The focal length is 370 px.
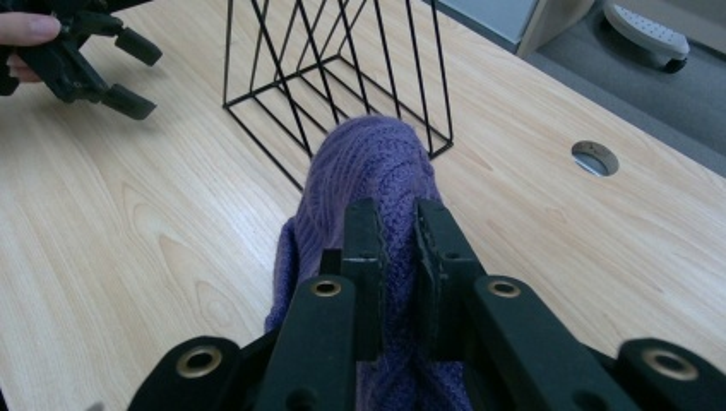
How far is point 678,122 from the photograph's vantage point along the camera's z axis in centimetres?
131.3

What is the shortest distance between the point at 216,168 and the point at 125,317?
0.483 ft

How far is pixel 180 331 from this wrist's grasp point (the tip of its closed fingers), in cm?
22.5

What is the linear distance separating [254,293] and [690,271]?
372mm

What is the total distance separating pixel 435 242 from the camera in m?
0.08

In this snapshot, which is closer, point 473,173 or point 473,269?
point 473,269

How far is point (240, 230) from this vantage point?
316 millimetres

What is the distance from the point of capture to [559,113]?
0.43 metres

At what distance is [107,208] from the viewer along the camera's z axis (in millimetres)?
322

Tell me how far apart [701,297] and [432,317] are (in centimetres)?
35.8

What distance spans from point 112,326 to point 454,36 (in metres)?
0.50

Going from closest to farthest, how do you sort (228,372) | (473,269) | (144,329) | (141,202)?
(228,372)
(473,269)
(144,329)
(141,202)

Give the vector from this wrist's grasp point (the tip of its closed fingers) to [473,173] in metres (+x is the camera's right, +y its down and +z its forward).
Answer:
(0.102, -0.038, 0.257)

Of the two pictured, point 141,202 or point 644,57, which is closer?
point 141,202

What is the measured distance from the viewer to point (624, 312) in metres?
0.30

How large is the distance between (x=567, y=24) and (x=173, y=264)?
1.83 m

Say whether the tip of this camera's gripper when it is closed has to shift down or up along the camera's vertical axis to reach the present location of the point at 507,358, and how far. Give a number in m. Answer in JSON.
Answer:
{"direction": "down", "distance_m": 0.017}

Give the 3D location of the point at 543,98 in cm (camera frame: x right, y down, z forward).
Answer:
(21.6, -12.7, 44.2)

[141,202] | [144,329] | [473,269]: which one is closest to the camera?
[473,269]

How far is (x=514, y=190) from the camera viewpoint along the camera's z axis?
1.182ft

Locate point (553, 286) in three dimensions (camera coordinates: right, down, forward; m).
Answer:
(0.158, 0.068, 0.306)

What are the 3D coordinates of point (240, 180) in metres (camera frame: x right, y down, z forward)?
(-0.113, -0.023, 0.345)

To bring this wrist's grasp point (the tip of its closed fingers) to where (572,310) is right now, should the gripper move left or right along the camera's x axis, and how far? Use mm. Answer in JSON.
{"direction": "right", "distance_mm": 160}

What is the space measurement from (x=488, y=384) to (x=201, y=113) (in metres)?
0.40

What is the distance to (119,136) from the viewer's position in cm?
36.9

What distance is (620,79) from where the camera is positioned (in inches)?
56.36

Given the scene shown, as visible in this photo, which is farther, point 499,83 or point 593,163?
point 499,83
